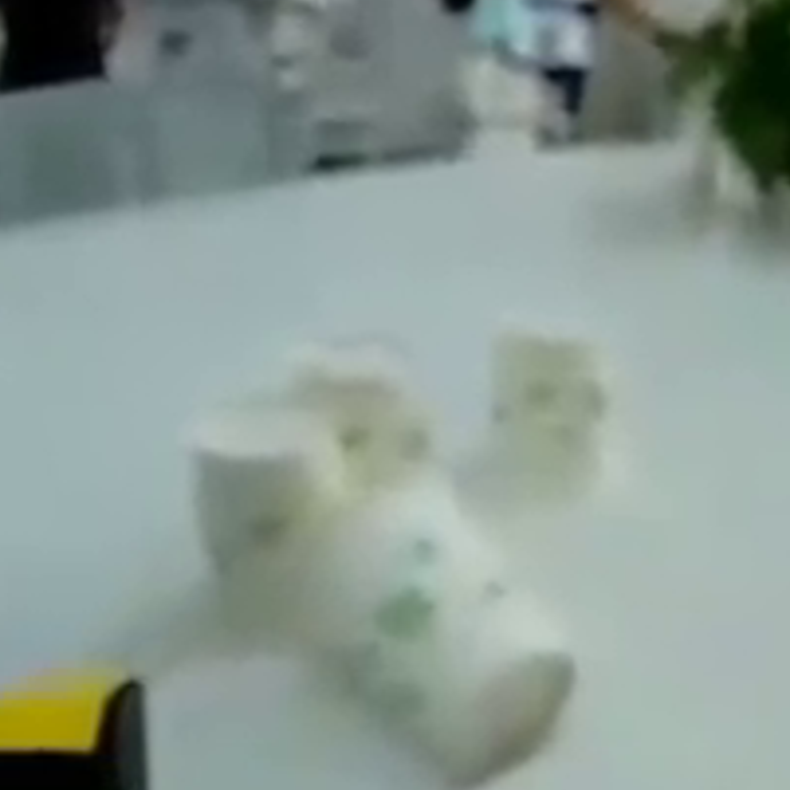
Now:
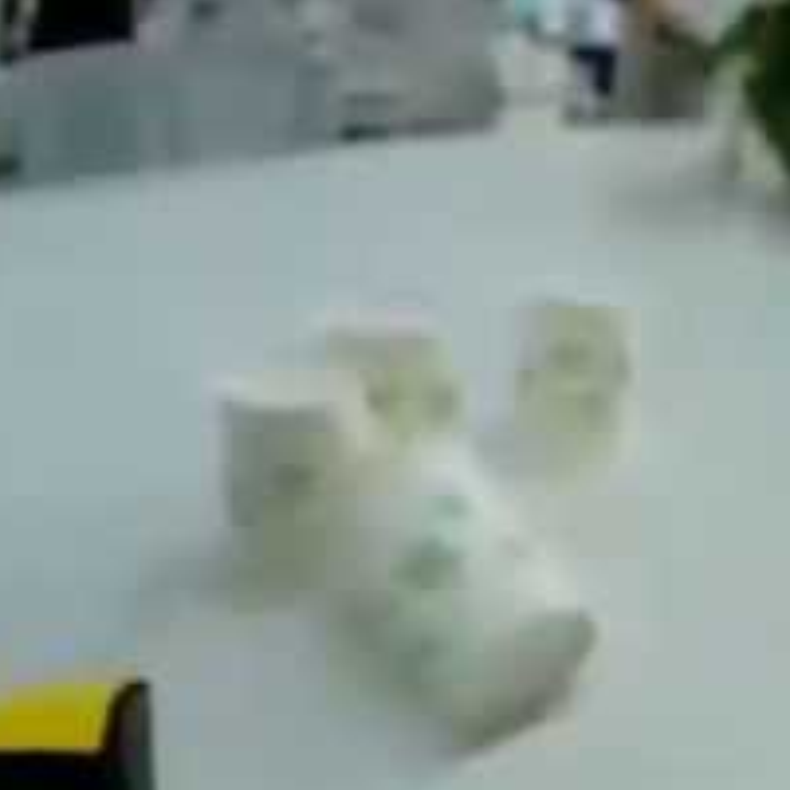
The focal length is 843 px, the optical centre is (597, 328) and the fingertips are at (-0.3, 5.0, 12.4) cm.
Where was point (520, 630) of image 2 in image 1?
[500, 677]
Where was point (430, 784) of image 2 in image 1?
out of view
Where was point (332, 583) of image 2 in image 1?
[309, 634]
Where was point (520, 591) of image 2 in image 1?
[498, 638]
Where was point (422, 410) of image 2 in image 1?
[395, 450]
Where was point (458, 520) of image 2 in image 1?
[434, 566]
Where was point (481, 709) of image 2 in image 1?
[465, 754]
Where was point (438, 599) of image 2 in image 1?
[416, 648]
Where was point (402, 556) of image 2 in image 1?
[379, 605]
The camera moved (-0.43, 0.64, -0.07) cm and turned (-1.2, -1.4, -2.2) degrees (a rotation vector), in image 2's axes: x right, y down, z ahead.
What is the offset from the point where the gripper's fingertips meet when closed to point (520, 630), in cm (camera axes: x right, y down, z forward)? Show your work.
Match in image 1: (500, 677)
Lens distortion: too large to triangulate
Depth ≈ 24.3 cm
Right of the camera ≈ -2.3 cm
Down from the camera ≈ 9.1 cm
Offset = (right, down, depth) - fingertips = (-2.3, 9.1, 24.3) - (-0.3, 5.0, 12.4) = (-2.0, 4.1, 11.9) cm
If I closed now, would that point be between the fingertips? no
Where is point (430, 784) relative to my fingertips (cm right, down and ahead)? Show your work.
Match in image 1: out of view, so can't triangulate
Depth ≈ 22.4 cm
Right of the camera ≈ -5.1 cm
Down from the camera ≈ 13.8 cm
Offset = (right, down, depth) - fingertips = (-5.1, 13.8, 22.4) - (-0.3, 5.0, 12.4) = (-4.8, 8.8, 10.0) cm
If I closed now, would that point be between the fingertips? no
